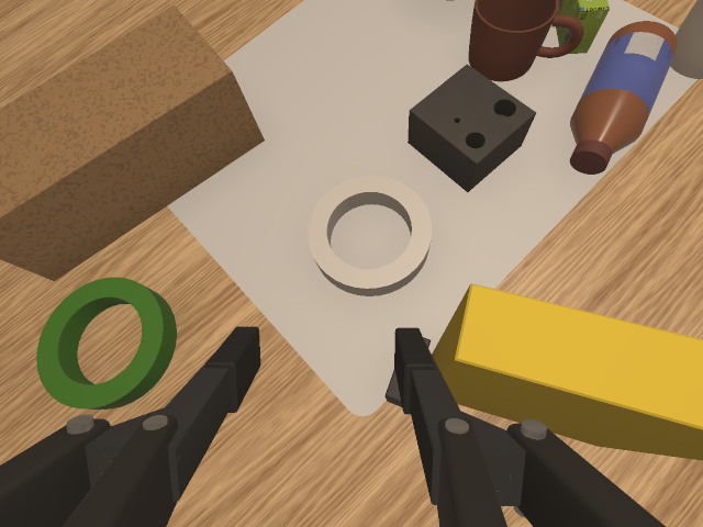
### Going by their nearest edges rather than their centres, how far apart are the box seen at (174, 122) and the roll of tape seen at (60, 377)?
roughly 4.0 centimetres

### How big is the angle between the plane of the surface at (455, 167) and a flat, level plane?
roughly 90 deg

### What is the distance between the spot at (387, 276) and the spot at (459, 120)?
roughly 15.7 centimetres

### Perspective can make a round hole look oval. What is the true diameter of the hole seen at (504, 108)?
roughly 2.0 centimetres

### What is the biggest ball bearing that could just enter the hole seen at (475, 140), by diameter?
roughly 1.7 centimetres

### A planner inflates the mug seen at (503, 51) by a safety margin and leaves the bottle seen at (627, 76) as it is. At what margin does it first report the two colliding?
roughly 2.3 centimetres

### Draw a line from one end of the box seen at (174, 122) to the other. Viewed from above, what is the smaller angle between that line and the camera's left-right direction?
roughly 37 deg

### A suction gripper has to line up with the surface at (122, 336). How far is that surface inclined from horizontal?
roughly 0 deg

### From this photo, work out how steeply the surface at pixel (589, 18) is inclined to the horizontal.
roughly 90 deg

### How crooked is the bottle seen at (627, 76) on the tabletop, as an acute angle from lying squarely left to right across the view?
roughly 60 deg

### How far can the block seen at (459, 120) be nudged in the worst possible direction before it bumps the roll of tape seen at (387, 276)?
roughly 4.6 centimetres

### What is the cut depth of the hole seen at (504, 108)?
roughly 2.0 centimetres

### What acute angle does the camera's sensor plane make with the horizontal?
roughly 21 deg

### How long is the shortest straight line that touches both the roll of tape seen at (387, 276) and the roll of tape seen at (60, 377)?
roughly 14.1 centimetres

